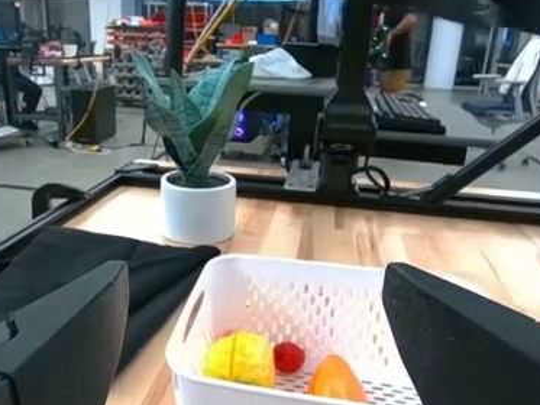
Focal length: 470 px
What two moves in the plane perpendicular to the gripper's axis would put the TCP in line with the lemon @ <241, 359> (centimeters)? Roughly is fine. To center the lemon @ <241, 359> on the tool axis, the gripper moves 1 cm to the right and 16 cm down.
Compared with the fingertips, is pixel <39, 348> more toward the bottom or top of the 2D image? Pixel <39, 348> is nearer the bottom of the 2D image than the fingertips.
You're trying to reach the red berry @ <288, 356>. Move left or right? That's right.
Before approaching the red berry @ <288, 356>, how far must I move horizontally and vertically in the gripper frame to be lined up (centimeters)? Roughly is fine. Move 5 cm to the right and 21 cm down.
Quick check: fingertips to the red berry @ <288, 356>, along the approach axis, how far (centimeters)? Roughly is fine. 23 cm or so.
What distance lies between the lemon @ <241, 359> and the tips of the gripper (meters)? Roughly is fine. The lemon @ <241, 359> is 0.24 m away.
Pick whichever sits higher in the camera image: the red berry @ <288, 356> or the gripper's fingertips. The gripper's fingertips are higher in the camera image.
